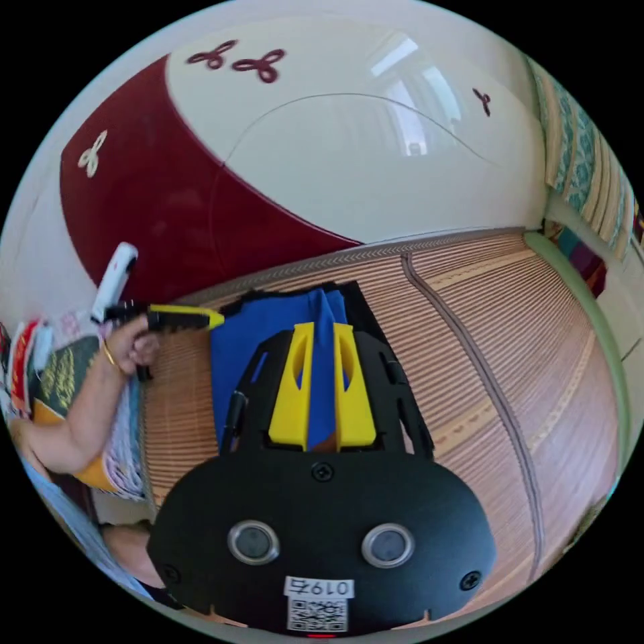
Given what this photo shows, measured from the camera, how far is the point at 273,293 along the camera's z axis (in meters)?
0.424

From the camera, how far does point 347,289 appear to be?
428 mm

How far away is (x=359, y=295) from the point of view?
421 millimetres
